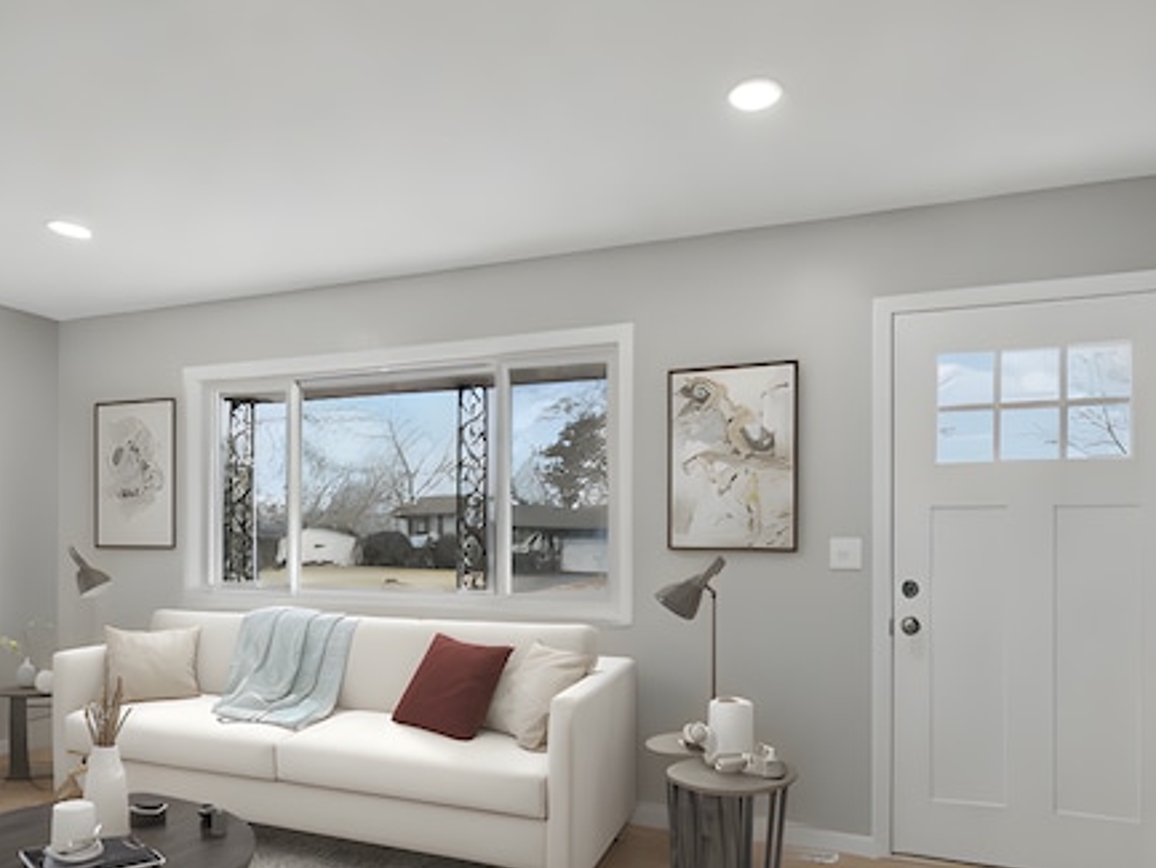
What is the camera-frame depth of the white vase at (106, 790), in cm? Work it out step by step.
Edges: (102, 746), (107, 837)
Physical size across the line of sight ≈ 25.2 cm
Size in the image = √((107 − 102)² + (837 − 746)²) = 91 px
Focal length ≈ 790 px
Depth = focal length × physical size ÷ size in the image = 790 × 25.2 ÷ 91 = 218.8 cm
